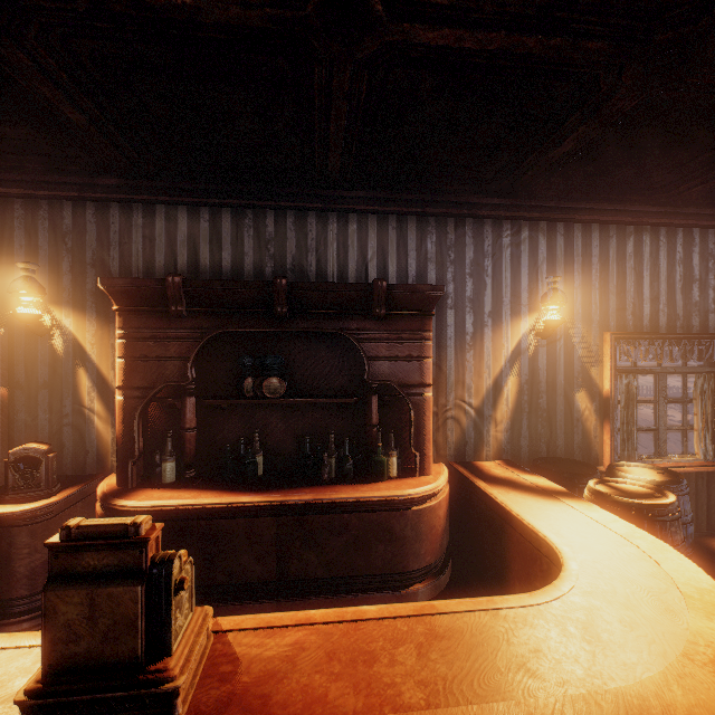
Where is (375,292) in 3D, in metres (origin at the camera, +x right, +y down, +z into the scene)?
(0.17, -0.62, 3.38)

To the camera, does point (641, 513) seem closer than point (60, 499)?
Yes

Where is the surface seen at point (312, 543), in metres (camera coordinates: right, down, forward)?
(-0.39, 1.58, 3.04)

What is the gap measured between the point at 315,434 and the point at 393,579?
5.01ft

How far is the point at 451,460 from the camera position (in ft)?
13.3

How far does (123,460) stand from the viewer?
10.8ft

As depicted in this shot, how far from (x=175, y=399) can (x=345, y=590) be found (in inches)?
91.1

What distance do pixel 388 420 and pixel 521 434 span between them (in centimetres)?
159

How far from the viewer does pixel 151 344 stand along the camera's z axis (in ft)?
10.9

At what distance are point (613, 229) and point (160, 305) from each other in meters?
5.09

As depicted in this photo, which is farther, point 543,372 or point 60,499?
point 543,372

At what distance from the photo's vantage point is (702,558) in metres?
3.86

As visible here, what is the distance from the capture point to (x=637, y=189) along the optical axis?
380cm

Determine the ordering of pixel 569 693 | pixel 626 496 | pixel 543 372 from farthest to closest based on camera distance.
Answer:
1. pixel 543 372
2. pixel 626 496
3. pixel 569 693

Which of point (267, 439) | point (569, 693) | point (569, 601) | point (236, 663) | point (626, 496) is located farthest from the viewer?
point (267, 439)

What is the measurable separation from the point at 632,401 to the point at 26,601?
6238 mm

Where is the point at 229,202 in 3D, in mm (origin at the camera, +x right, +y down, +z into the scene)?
(-1322, -1599, 3695)

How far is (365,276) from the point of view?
394cm

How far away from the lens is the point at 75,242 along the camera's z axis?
362 cm

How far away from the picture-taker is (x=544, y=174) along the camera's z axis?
3496 mm

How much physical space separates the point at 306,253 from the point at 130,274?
182 centimetres

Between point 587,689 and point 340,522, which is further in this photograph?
point 340,522

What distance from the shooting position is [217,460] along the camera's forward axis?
3.71 metres
